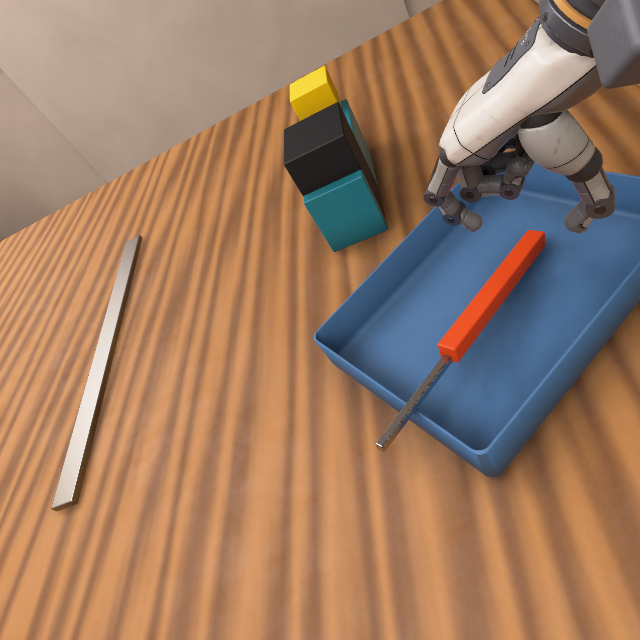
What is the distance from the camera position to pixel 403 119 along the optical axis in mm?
794

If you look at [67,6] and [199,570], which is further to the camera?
[67,6]

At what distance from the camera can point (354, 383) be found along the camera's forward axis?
1.679 ft

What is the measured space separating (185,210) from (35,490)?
1.823ft

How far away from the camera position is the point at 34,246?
1243 millimetres

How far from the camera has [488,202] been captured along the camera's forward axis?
0.581 m

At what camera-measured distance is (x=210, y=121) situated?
2.533 meters

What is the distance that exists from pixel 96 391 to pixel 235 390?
24.9cm

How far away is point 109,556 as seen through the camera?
520mm

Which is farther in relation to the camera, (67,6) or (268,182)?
(67,6)

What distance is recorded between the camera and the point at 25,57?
2.269 metres

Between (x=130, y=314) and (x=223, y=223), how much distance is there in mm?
222

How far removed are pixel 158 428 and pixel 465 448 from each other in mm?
396

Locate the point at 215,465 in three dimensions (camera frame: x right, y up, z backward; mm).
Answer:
(-114, -158, -530)

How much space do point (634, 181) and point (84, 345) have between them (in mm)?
798

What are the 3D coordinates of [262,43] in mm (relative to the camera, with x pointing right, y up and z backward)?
(-269, 1292, -2275)

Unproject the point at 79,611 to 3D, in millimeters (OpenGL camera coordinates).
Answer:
(-244, -296, -494)

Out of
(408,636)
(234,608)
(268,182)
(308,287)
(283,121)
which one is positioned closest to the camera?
(408,636)

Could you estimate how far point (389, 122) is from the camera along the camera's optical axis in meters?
0.809

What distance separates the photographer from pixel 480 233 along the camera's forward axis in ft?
1.825

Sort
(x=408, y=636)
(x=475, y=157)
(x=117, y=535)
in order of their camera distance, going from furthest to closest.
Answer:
1. (x=117, y=535)
2. (x=408, y=636)
3. (x=475, y=157)

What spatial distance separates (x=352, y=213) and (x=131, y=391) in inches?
15.35

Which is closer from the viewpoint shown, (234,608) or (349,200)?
(234,608)
